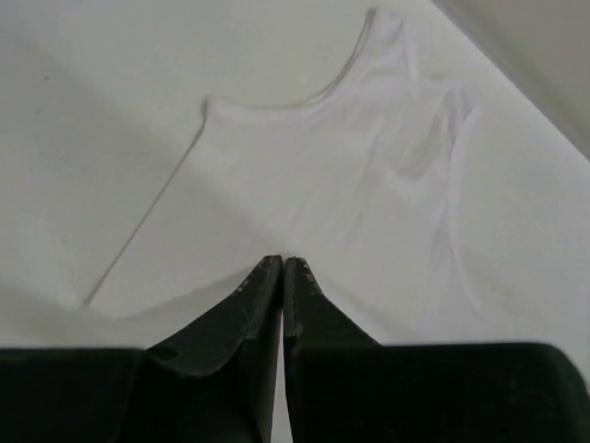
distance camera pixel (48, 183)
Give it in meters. Estimated at 0.298 m.
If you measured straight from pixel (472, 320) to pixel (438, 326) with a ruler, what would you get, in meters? I'd say 0.053 m.
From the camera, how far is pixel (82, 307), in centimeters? Somewhere near 29.7 cm.
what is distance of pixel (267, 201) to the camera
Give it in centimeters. 38.0 cm, roughly.
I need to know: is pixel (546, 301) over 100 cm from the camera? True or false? False.
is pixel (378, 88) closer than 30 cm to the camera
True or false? False.
